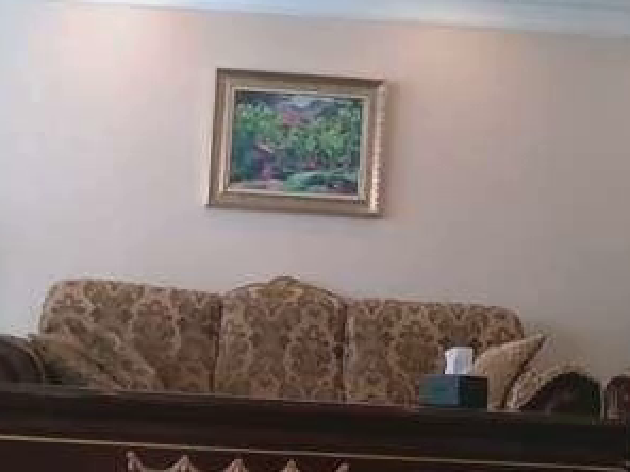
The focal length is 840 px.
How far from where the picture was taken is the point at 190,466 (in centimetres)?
158.4

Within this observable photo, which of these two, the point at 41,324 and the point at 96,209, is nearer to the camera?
the point at 41,324

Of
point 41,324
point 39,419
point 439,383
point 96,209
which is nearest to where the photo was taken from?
point 39,419

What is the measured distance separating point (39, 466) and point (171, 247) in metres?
2.14

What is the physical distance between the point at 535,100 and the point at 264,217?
4.359 ft

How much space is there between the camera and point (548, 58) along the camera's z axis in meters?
3.90

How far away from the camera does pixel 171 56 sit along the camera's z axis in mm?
3830

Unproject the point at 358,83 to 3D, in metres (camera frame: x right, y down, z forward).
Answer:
(0.191, -0.665, 3.815)

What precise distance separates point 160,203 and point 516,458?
242.8 centimetres

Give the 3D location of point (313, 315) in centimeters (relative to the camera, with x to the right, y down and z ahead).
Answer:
(-0.6, 32.8, 337.0)

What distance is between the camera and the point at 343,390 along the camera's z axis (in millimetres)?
3060

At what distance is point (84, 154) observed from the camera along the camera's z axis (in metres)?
3.73

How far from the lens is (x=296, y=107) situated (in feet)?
12.45

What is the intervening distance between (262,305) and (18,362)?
40.62 inches

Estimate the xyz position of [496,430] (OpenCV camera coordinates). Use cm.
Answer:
(35.7, 38.3, 160.5)

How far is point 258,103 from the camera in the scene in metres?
3.79

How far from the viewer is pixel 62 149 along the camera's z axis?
373.1 cm

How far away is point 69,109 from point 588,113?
2322 mm

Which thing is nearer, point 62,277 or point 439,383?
point 439,383

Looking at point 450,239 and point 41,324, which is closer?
point 41,324

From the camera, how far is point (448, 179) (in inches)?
148.54

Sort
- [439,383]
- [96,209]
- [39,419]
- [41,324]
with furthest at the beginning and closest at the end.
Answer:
[96,209], [41,324], [439,383], [39,419]

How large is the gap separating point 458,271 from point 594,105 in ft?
3.24
